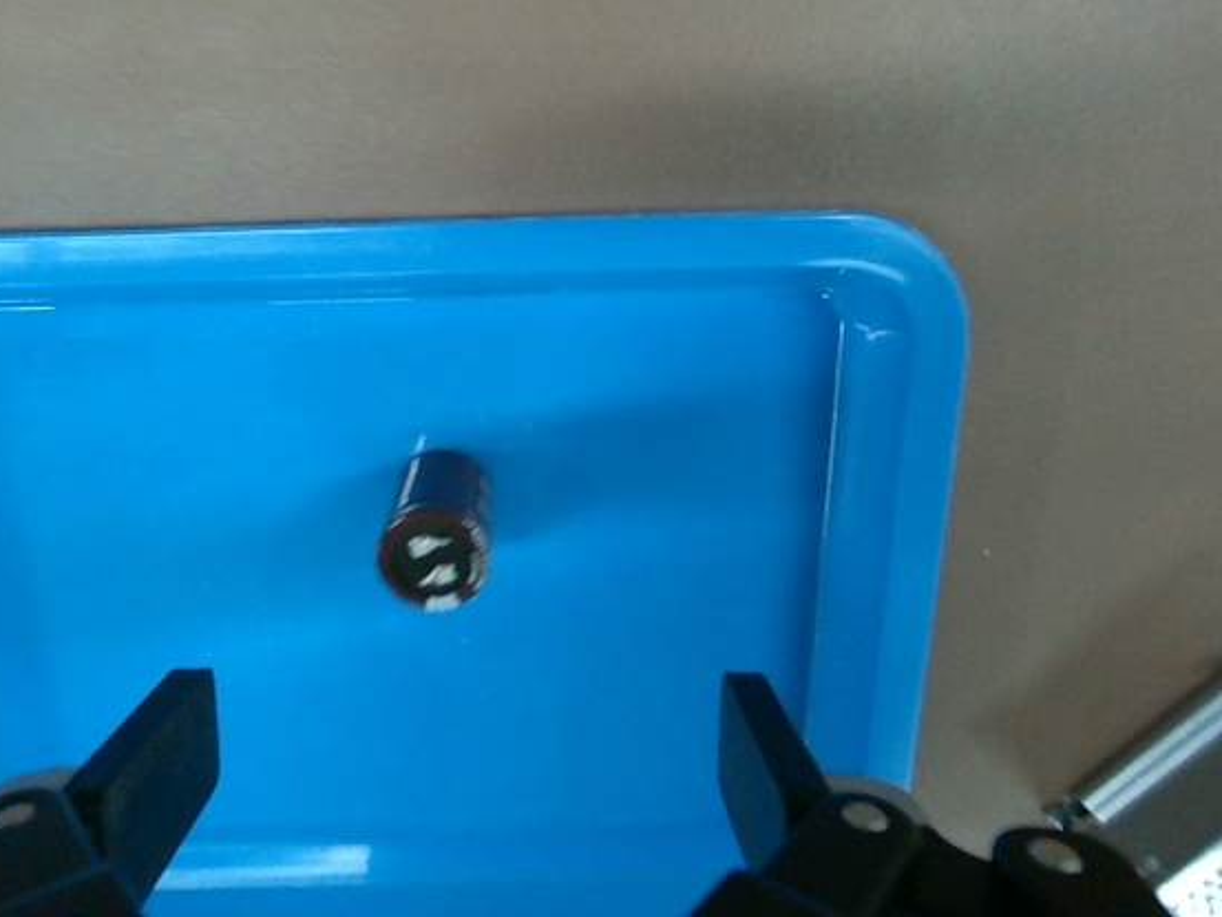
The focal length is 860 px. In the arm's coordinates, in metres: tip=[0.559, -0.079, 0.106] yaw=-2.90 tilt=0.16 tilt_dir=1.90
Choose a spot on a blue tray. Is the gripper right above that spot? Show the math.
Blue tray: pixel (109, 454)
Where the gripper would land: (479, 570)
Error right in the picture ≈ -0.117 m
Error up in the picture ≈ 0.019 m
Picture right, in the arm's axes = (cos(yaw), sin(yaw)) = (cos(-2.90), sin(-2.90)) = (-0.971, -0.239)
Picture up, in the arm's axes = (-sin(yaw), cos(yaw)) = (0.239, -0.971)
Move = error right * picture right + error up * picture up = -0.117 * (-0.971, -0.239) + 0.019 * (0.239, -0.971) = (0.118, 0.010) m
New position = tip + move = (0.559, -0.079) + (0.118, 0.010) = (0.677, -0.069) m
Length of the move = sqrt(0.118^2 + 0.010^2) = 0.118 m
Lined up (within 0.02 m)? 0.118 >= 0.02, so no
